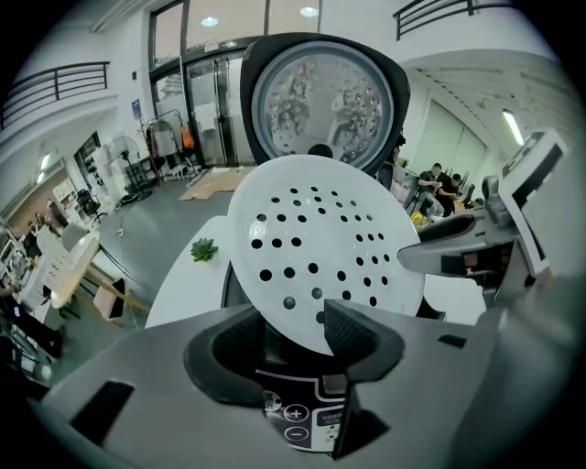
Prompt: does the small green plant exceed 60 centimetres in distance from the camera
Yes or no?
Response: No

Prompt: At which pixel can you see a white table, and how far away, in cm?
Response: column 183, row 294, 28 centimetres

